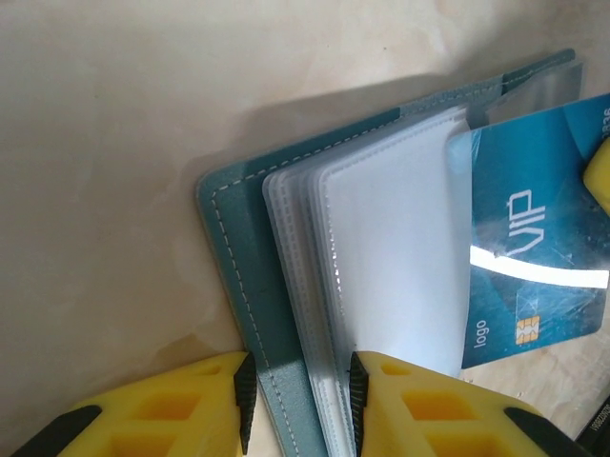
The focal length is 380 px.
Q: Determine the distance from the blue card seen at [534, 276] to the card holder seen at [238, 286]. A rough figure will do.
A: The distance separating the blue card seen at [534, 276] and the card holder seen at [238, 286] is roughly 10 cm.
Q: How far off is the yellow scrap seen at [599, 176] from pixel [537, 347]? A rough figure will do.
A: In the real scene, pixel [537, 347] and the yellow scrap seen at [599, 176] are separated by 6 cm, point to point.
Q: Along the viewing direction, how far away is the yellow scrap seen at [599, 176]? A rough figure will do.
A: The image puts the yellow scrap seen at [599, 176] at a depth of 10 cm.
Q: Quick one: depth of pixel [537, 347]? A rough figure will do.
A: The image puts pixel [537, 347] at a depth of 13 cm.
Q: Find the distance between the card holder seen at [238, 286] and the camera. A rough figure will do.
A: From where the picture was taken, the card holder seen at [238, 286] is about 8 cm away.
